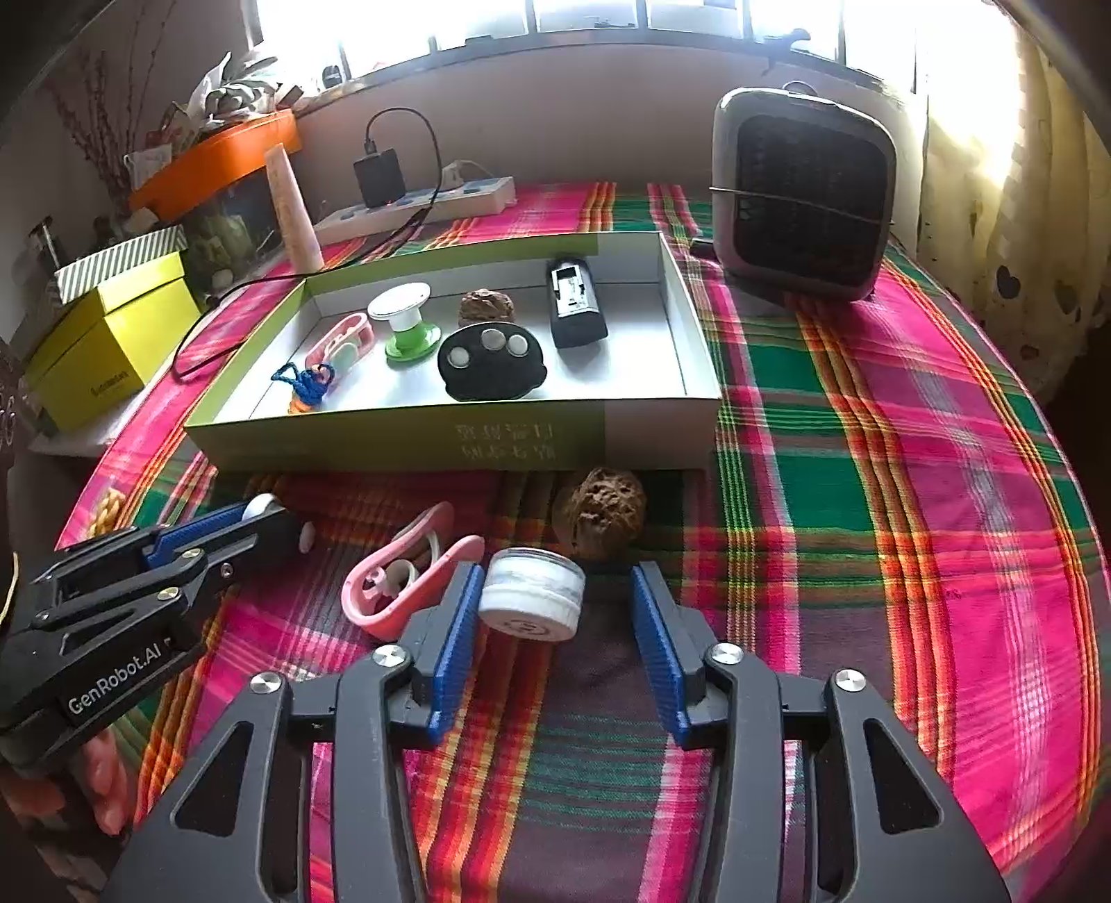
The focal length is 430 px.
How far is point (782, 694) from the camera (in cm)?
6.7
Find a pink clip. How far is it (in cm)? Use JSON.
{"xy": [403, 576], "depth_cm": 12.5}
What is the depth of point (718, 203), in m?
0.214
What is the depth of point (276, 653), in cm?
12.0
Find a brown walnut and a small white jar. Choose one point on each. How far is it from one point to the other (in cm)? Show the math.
Brown walnut: at (600, 510), depth ≈ 12.1 cm
Small white jar: at (530, 601), depth ≈ 10.2 cm
Difference in the image plane ≈ 2.8 cm
Depth difference = 12.1 − 10.2 = 1.9 cm
Distance = √(difference in the image plane² + depth difference²) = √(2.8² + 1.9²) = 3.4 cm
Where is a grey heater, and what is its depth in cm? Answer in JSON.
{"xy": [805, 194], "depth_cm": 17.6}
